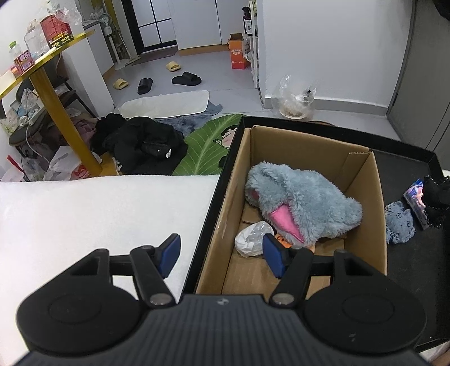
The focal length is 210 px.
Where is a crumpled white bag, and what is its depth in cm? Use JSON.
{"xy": [251, 238], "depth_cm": 20.4}
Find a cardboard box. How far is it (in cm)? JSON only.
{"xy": [362, 174], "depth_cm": 20.1}
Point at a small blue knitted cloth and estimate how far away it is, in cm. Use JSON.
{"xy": [399, 223], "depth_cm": 20.8}
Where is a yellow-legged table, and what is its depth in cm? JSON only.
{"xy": [56, 112], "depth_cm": 61.3}
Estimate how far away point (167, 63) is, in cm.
180.5
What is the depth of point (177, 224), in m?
0.27
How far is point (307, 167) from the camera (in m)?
0.24
